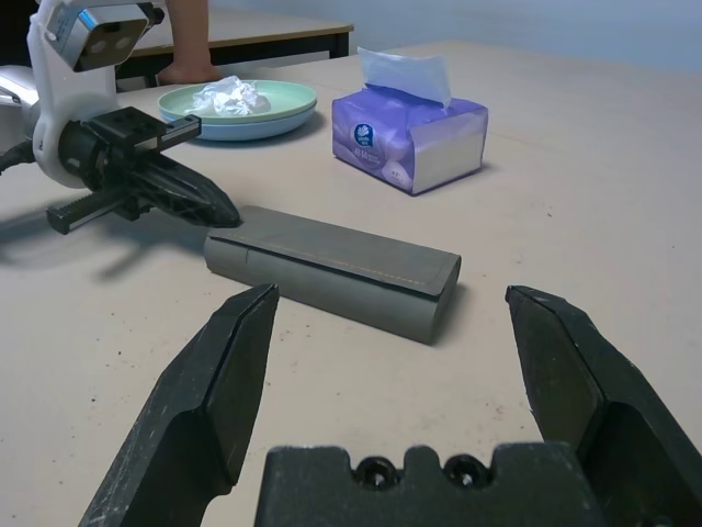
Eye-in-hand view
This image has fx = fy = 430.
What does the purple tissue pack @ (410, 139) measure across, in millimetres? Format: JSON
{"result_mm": 146}
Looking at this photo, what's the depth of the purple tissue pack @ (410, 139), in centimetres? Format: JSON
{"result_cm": 35.4}
